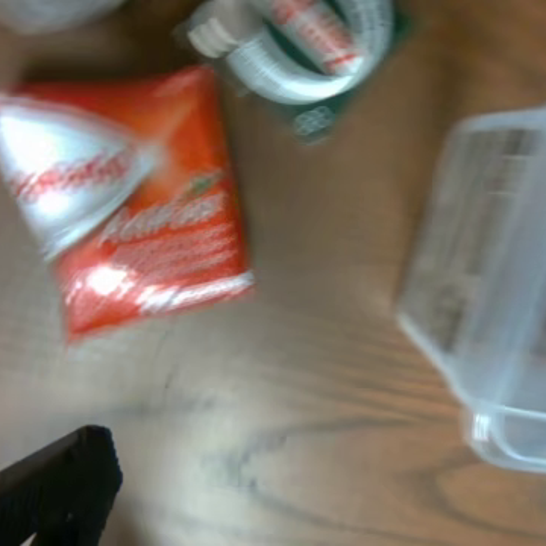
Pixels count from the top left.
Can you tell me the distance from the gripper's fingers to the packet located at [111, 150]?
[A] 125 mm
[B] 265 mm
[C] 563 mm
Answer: A
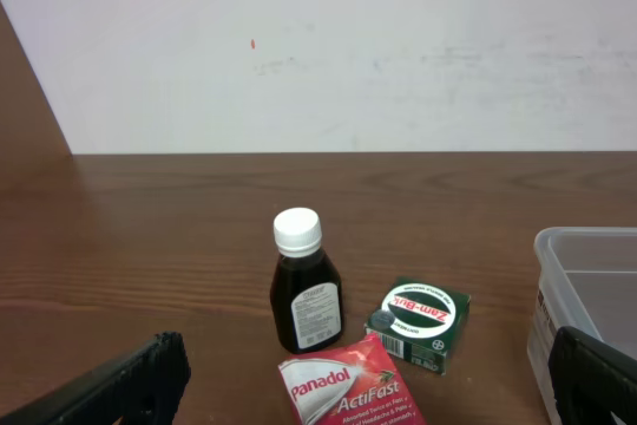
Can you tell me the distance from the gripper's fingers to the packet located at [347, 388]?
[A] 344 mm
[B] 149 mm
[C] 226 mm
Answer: B
